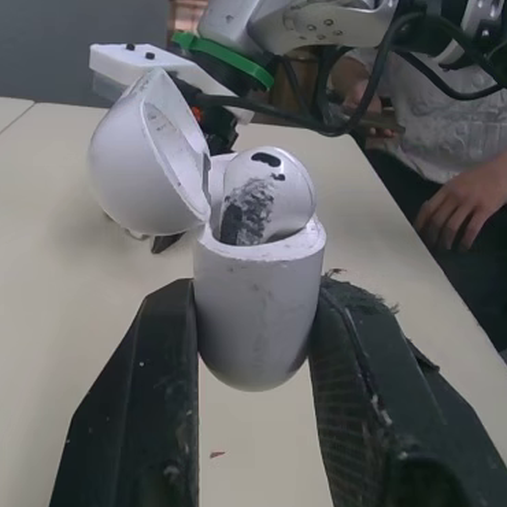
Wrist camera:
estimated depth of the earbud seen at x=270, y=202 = 8 centimeters
